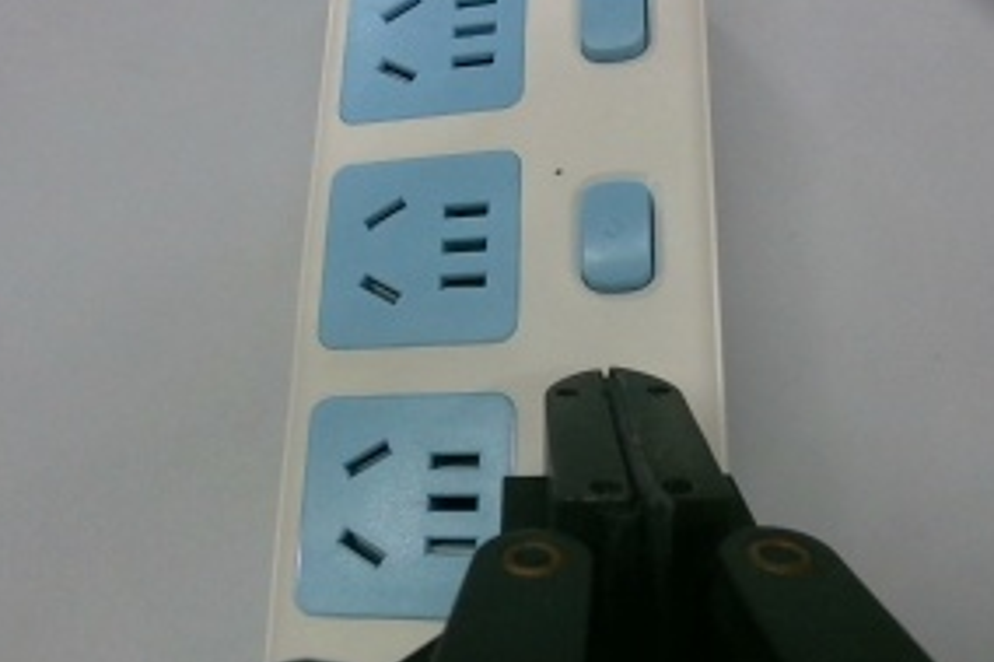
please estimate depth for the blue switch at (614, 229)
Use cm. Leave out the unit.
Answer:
12.0
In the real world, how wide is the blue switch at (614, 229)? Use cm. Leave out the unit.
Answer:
1.1
